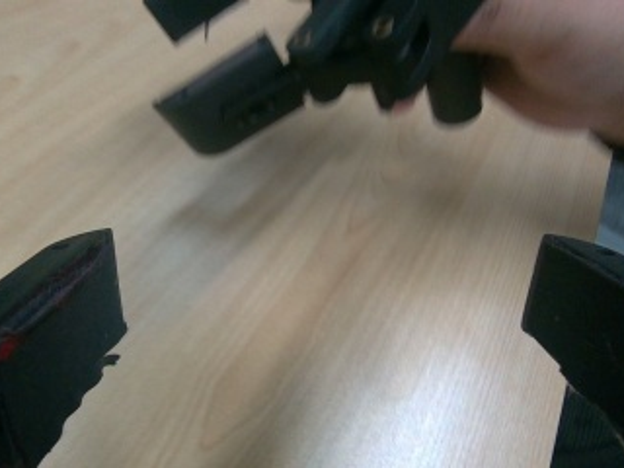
Q: What is the depth value of pixel (x=291, y=404) in inches?
A: 7.0
Q: Can you see whether pixel (x=293, y=350) or pixel (x=572, y=34) is farther from the camera?
A: pixel (x=293, y=350)
Q: how far away is pixel (x=541, y=412) from the camera in this shot
[inches]
A: 7.9
Q: What distance separates pixel (x=299, y=406) from the camera in inches?
A: 7.0
